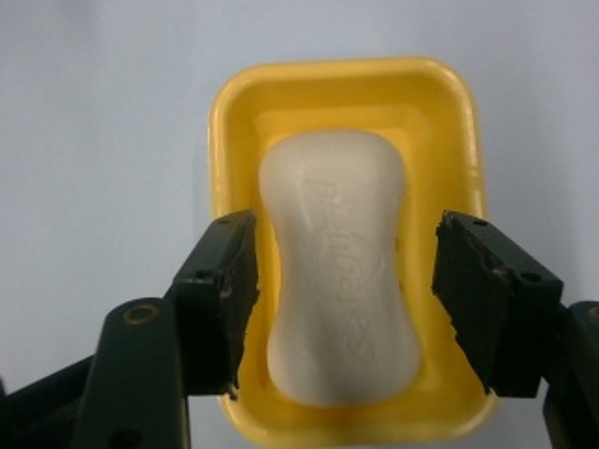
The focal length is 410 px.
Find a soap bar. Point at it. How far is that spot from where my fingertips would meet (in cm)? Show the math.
Where the fingertips would meet: at (338, 247), depth ~ 11.2 cm
Soap bar: at (343, 350), depth ~ 12.6 cm
Forward = object depth - fingertip depth = 12.6 - 11.2 = 1.4 cm
Right of the fingertips ~ 0.3 cm
Down from the fingertips ~ 3.3 cm
Straight-line distance = sqrt(forward**2 + right**2 + down**2) = sqrt(1.4**2 + 0.3**2 + 3.3**2) = 3.6 cm
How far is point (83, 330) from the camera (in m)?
0.166
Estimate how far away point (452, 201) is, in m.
0.144
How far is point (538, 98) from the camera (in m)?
0.177
